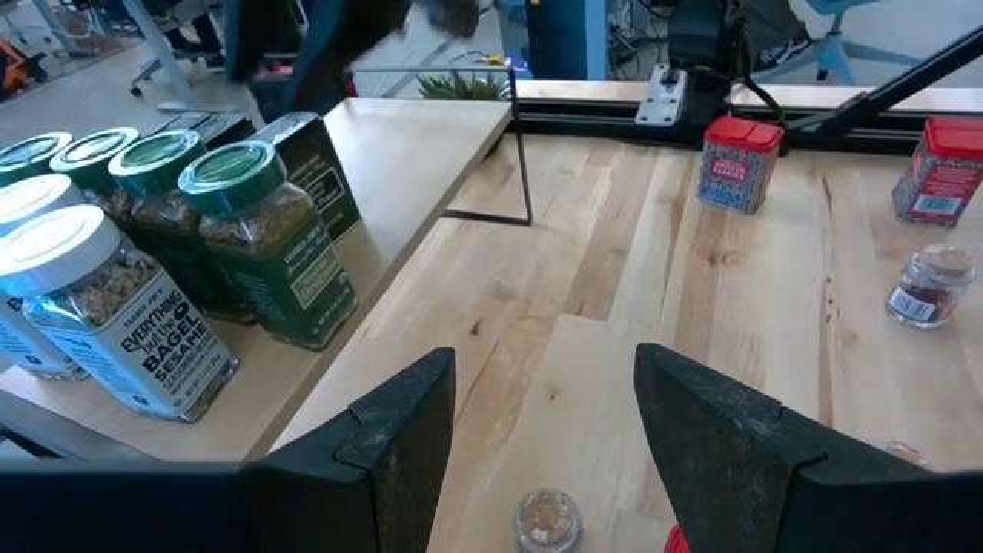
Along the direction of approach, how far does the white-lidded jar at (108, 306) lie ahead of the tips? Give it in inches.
3.6 in
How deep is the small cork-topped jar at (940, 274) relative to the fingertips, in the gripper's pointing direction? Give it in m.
0.253 m
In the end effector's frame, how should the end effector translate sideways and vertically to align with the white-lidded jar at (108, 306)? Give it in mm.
171 mm to the left, 24 mm down
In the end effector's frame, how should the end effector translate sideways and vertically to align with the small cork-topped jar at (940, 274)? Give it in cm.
32.3 cm to the right, 6.5 cm down
